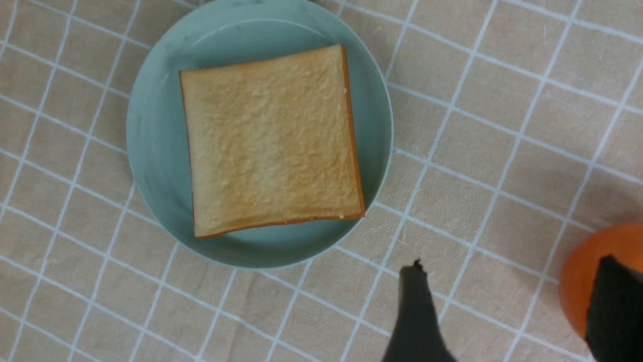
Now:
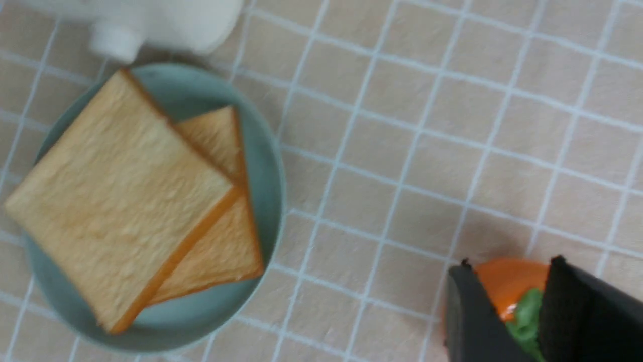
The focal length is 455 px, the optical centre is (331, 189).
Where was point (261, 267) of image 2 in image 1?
[364, 207]
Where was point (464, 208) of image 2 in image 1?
[589, 167]
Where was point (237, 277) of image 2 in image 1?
[340, 216]
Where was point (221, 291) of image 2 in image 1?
[318, 226]
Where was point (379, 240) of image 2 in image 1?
[493, 190]
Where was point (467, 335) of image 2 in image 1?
on the gripper
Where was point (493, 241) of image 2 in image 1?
[616, 207]
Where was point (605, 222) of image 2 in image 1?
out of view
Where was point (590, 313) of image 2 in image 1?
on the gripper
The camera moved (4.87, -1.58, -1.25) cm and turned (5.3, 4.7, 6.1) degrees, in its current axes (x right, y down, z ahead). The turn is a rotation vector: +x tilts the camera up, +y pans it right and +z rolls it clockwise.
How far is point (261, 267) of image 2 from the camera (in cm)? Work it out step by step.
Same point in image 1: (364, 207)
Lens distortion: small
Corrected for the turn = (364, 207) rotated by (-5.3, -4.7, -6.1) degrees = (331, 248)
Parallax in x = 331 − 261 = 70 px
Pixels from centre = 331 − 331 = 0 px
Depth = (focal length × move right − pixels from centre × move ahead) / parallax = (455 × 4.87 − 0 × (-1.25)) / 70 = (2215.85 − 0) / 70 = 2215.85 / 70 = 31.7 cm
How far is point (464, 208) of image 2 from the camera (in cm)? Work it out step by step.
Same point in image 1: (589, 167)
Lens distortion: small
Corrected for the turn = (589, 167) rotated by (-5.3, -4.7, -6.1) degrees = (540, 185)
Parallax in x = 540 − 464 = 76 px
Pixels from centre = 540 − 331 = 209 px
Depth = (focal length × move right − pixels from centre × move ahead) / parallax = (455 × 4.87 − 209 × (-1.25)) / 76 = (2215.85 − (-261.25)) / 76 = 2477.1 / 76 = 32.6 cm
